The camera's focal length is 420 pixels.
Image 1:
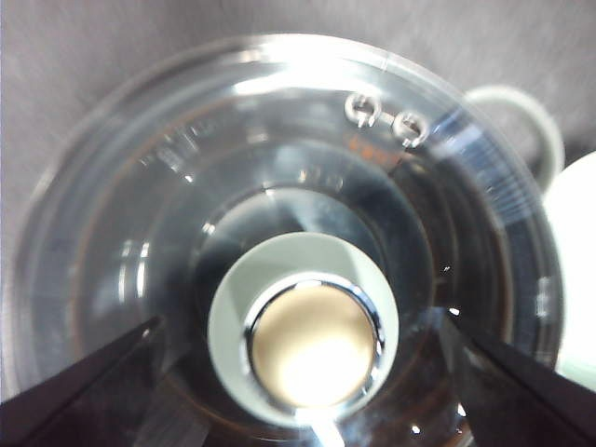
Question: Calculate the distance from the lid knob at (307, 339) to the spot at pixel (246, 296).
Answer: It's about 30 mm.

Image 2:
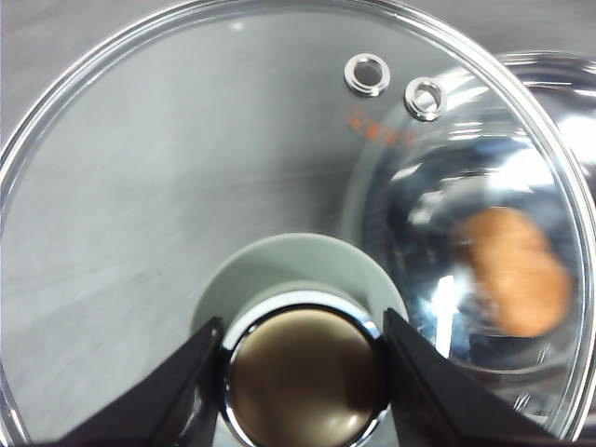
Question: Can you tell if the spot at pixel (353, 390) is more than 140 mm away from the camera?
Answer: No.

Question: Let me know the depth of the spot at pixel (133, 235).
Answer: It's about 415 mm away.

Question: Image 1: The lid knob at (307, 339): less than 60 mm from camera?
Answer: No.

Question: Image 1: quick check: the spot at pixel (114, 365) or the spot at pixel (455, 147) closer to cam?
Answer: I'd say the spot at pixel (114, 365).

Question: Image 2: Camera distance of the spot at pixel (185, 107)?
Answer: Looks like 427 mm.

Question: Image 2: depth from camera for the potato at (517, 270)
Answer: 291 mm, roughly.

